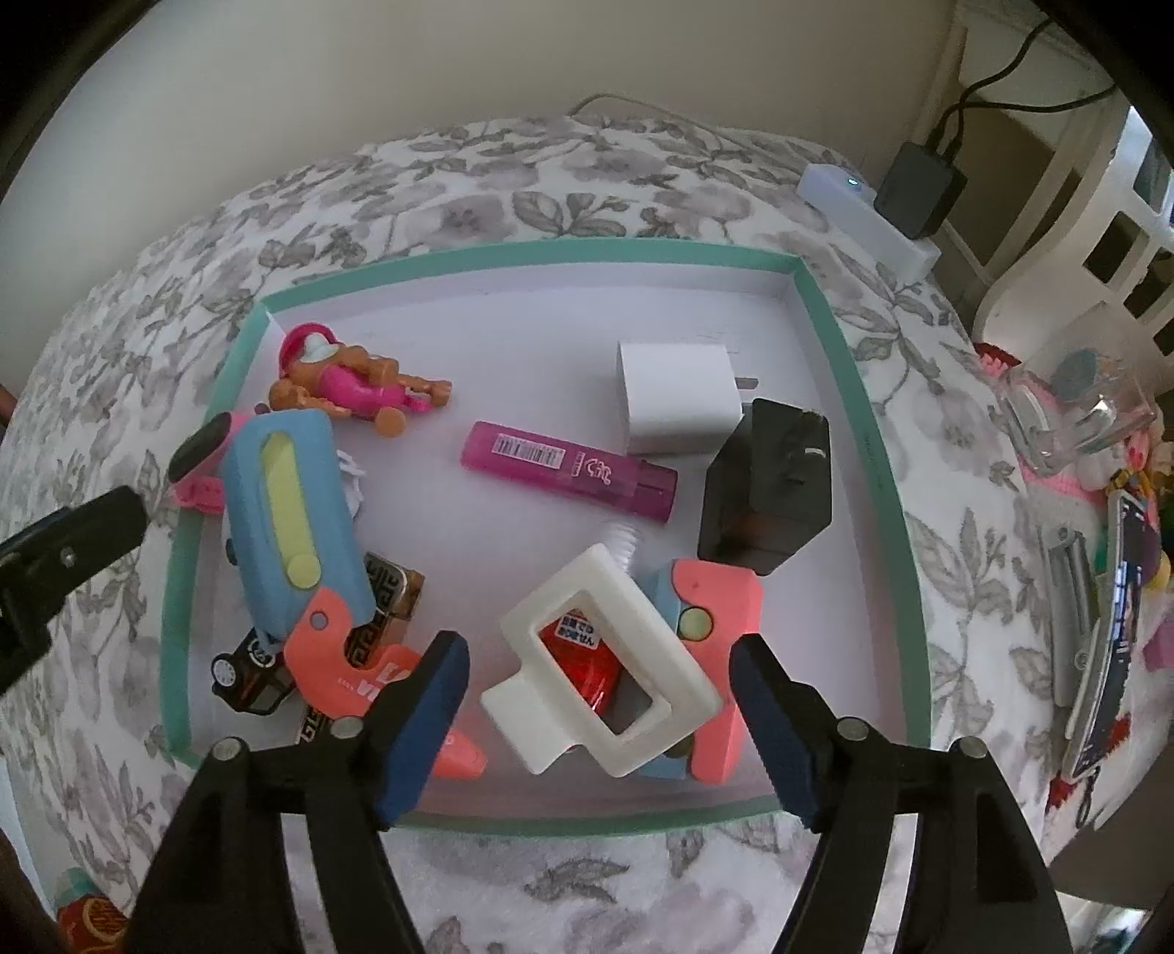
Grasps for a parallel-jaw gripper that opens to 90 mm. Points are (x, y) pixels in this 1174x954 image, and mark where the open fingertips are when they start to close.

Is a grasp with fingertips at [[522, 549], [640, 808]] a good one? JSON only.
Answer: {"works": true}

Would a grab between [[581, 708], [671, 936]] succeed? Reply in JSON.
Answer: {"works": false, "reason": "finger_hits_object"}

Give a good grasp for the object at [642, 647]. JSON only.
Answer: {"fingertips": [[486, 749], [679, 608]]}

